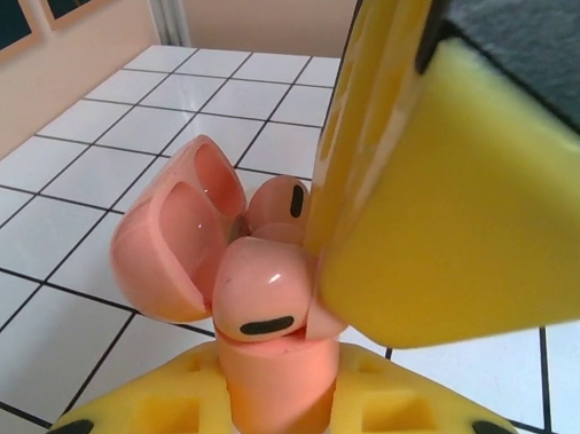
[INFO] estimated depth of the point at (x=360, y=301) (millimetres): 62
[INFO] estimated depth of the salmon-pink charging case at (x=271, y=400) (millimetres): 76
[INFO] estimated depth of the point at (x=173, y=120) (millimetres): 588
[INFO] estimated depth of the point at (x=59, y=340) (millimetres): 351
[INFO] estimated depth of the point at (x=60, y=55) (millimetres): 605
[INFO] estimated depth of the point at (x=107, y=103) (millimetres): 636
